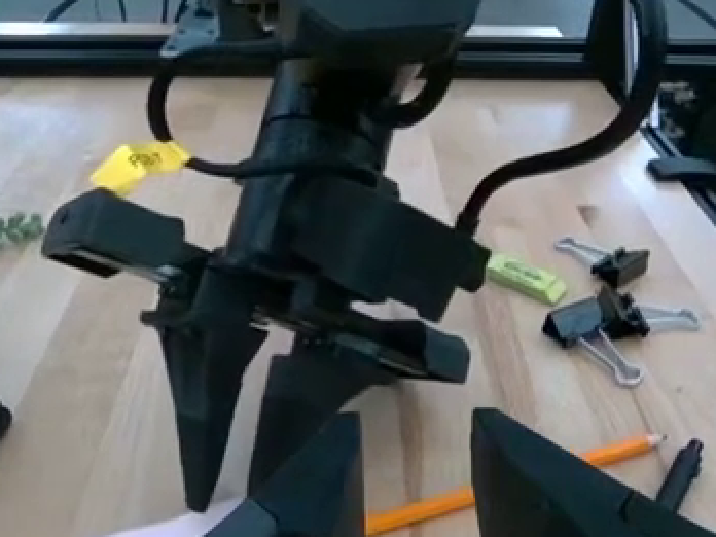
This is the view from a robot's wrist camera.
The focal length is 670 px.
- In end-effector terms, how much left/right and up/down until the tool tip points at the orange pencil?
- right 2.5 centimeters / down 11.6 centimeters
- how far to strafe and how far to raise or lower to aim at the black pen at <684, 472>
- right 13.6 centimeters / down 10.8 centimeters
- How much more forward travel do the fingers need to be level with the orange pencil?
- roughly 13.9 centimeters
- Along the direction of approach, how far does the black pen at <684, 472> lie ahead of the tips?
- roughly 15.3 centimeters
